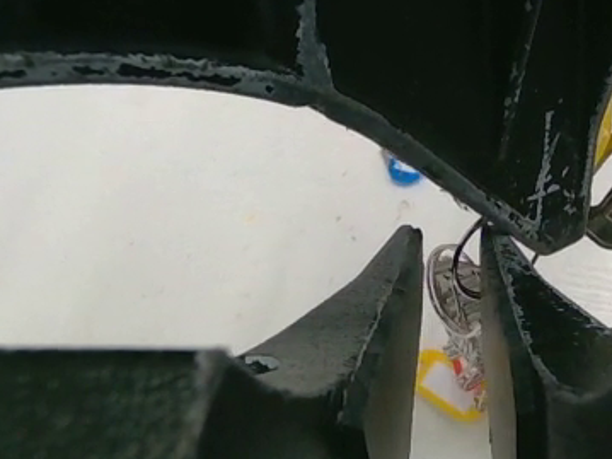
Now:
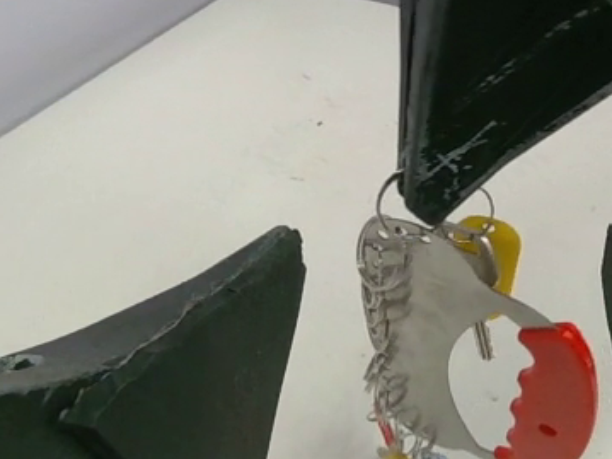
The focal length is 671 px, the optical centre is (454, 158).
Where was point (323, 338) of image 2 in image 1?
[283, 209]
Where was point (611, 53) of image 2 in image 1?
moved
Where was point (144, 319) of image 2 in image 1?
on the gripper
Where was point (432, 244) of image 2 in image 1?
moved
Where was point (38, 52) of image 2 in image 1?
out of view
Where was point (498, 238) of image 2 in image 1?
moved
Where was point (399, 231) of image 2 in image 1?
moved
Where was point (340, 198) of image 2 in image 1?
hidden
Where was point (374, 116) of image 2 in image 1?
out of view
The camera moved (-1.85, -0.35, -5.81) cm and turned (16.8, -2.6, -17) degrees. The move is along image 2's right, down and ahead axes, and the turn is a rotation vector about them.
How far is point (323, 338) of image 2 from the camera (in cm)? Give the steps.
Match in image 1: (283, 209)
Lens distortion: small
With the camera's turn undone = (283, 209) rotated by (-16.8, 2.6, 17) degrees = (269, 361)
Parallax in x = 269 − 323 = -54 px
Pixels from centre = 269 − 454 = -185 px
Depth = (focal length × move right − pixels from centre × move ahead) / parallax = (671 × (-1.85) − (-185) × (-5.81)) / (-54) = (-1241.35 − 1074.85) / (-54) = -2316.2 / (-54) = 42.9 cm
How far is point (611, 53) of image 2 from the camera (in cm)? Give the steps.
Match in image 1: it moved, so can't triangulate
Estimated depth ≈ 17.6 cm
